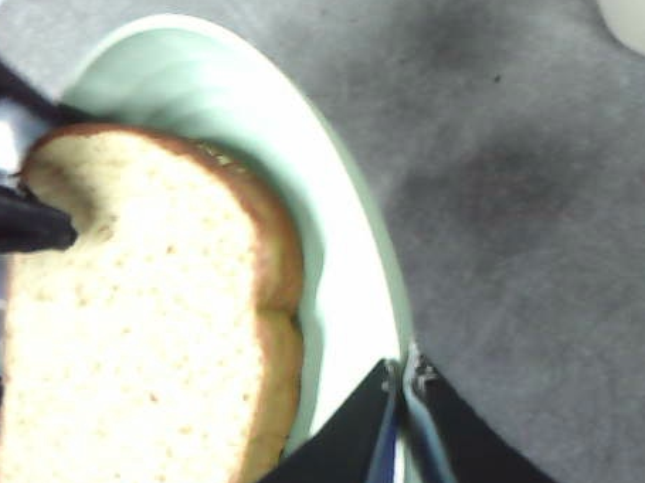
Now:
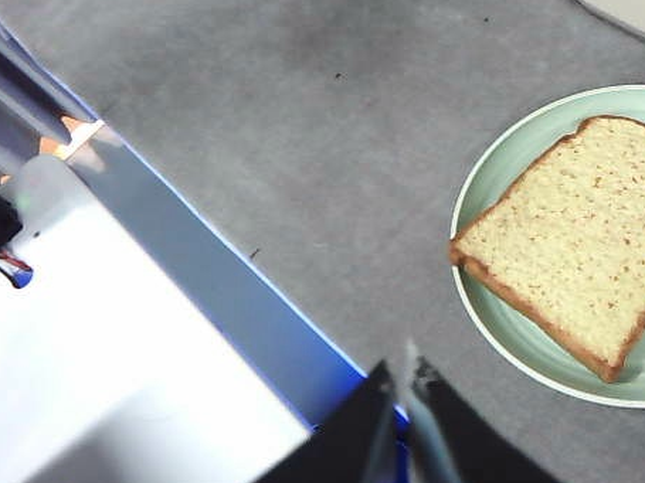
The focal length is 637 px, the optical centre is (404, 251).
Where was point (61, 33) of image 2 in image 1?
hidden
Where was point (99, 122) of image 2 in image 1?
hidden
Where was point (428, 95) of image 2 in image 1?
[433, 203]
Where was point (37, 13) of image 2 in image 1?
hidden
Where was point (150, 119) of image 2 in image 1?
hidden
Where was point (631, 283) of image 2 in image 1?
out of view
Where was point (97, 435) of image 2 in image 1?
out of view
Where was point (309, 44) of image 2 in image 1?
hidden
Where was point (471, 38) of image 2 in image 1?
[479, 112]
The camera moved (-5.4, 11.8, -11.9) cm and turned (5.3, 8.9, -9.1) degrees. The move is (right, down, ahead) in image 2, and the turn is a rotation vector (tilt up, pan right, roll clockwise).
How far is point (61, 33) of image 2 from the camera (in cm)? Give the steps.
Same point in image 1: hidden, so can't triangulate
Estimated depth ≈ 61.2 cm
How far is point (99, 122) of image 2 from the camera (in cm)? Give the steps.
Same point in image 1: hidden, so can't triangulate
Estimated depth ≈ 54.7 cm
